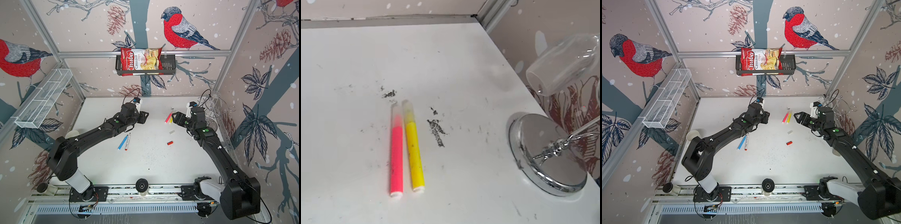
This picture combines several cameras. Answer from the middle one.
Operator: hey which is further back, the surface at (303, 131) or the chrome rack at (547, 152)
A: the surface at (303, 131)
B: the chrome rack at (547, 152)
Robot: B
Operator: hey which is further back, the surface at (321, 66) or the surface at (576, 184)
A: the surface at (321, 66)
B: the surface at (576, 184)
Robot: B
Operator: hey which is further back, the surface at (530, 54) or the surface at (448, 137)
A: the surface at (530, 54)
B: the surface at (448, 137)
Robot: A
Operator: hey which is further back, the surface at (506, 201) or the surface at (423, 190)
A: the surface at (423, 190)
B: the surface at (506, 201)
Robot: B
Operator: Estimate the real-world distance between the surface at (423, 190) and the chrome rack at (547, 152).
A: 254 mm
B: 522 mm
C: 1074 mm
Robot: A
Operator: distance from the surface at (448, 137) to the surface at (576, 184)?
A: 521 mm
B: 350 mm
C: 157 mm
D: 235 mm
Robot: D
